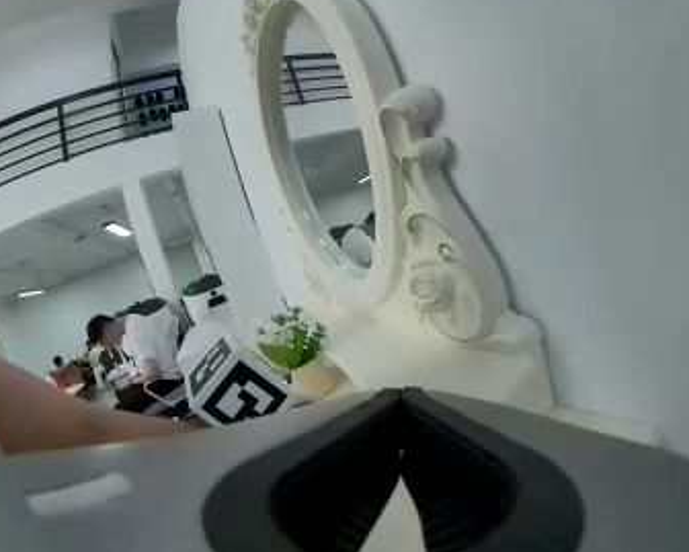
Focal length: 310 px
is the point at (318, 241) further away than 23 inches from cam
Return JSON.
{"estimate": true}
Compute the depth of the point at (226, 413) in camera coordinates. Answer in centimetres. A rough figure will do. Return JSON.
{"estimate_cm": 25}
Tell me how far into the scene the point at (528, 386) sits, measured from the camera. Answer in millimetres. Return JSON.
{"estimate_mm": 293}
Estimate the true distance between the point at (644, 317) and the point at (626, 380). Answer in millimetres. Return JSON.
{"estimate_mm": 82}
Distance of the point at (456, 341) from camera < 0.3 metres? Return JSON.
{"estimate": false}
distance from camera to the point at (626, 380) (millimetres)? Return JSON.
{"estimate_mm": 233}
